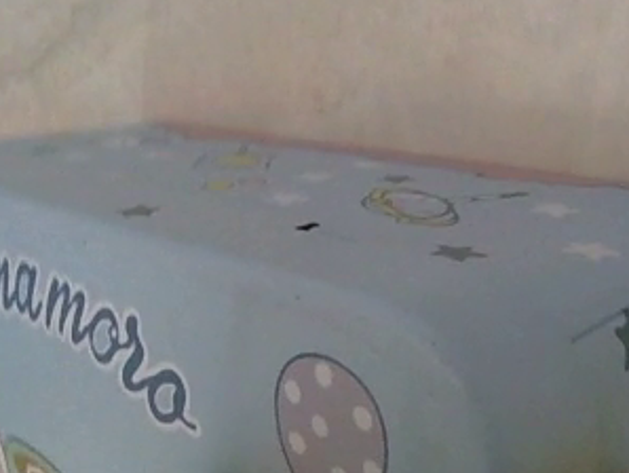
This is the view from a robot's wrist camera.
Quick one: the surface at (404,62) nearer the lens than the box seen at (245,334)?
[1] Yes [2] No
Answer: 2
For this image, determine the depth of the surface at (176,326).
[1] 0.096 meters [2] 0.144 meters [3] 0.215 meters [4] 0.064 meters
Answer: 1
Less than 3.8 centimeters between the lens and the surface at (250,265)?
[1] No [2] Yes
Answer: 1
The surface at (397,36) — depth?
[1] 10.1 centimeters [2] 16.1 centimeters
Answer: 2
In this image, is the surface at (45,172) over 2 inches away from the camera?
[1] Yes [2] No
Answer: 1
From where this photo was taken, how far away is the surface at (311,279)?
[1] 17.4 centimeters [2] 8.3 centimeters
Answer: 2
